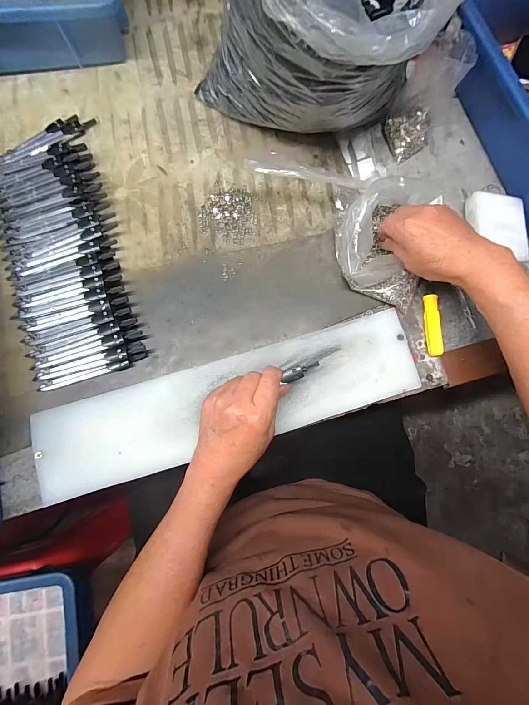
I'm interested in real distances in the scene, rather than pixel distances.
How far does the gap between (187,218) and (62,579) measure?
1.480 ft

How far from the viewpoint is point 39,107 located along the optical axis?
42.6 centimetres

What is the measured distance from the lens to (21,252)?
1.262 feet

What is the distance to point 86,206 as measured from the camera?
386mm

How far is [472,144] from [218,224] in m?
0.34

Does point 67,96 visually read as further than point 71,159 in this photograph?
Yes

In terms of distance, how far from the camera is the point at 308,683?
0.18 meters

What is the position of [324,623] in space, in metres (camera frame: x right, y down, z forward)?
(0.038, 0.173, 0.207)

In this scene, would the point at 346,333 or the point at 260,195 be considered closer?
the point at 346,333

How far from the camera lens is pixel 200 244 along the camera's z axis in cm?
40.1

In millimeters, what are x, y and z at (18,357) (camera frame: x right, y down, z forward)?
(-261, 5, 368)

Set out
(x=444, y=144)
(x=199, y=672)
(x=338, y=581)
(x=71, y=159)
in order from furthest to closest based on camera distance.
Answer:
(x=444, y=144) > (x=71, y=159) > (x=338, y=581) > (x=199, y=672)

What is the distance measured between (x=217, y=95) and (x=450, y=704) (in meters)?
0.56

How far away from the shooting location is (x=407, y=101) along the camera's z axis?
0.40m

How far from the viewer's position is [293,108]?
0.35 meters

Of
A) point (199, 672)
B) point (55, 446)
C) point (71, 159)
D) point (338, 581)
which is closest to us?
point (199, 672)

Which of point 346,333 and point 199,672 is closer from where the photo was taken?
point 199,672

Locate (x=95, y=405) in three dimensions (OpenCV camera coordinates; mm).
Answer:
(-177, 56, 358)

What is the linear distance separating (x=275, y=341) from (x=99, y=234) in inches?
8.92

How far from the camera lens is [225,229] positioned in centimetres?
40.3

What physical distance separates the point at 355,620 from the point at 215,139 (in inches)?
19.75

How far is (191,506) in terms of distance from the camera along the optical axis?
0.30 m

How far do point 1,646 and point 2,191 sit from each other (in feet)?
1.85
